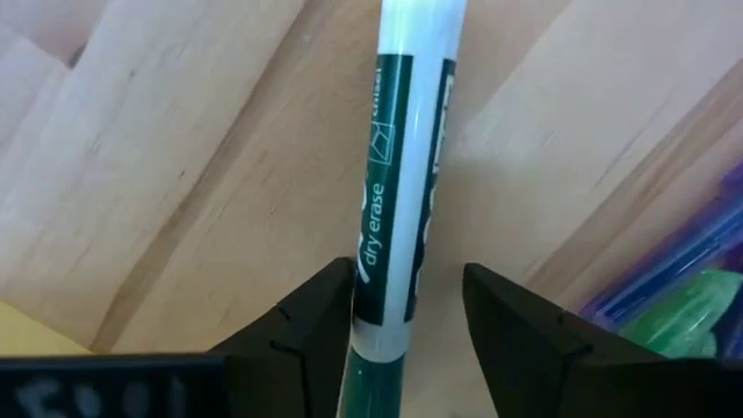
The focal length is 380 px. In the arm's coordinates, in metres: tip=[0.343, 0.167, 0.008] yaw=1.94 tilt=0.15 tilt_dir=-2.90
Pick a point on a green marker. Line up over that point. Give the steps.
Green marker: pixel (409, 199)
Going straight down, the gripper lands at: (409, 277)
Gap right in the picture ≈ -0.003 m
Gap up in the picture ≈ 0.027 m
Picture right, in the arm's axes = (cos(yaw), sin(yaw)) = (cos(1.94), sin(1.94)) = (-0.361, 0.933)
Picture up, in the arm's axes = (-sin(yaw), cos(yaw)) = (-0.933, -0.361)
Move = gap right × picture right + gap up × picture up = -0.003 × (-0.361, 0.933) + 0.027 × (-0.933, -0.361) = (-0.024, -0.013) m
Goal = tip + move = (0.343, 0.167) + (-0.024, -0.013) = (0.319, 0.154) m
Distance to move = √((-0.024)² + (-0.013)²) = 0.027 m
Lined up to begin with (within 0.02 m)? 0.027 ≥ 0.02, so no
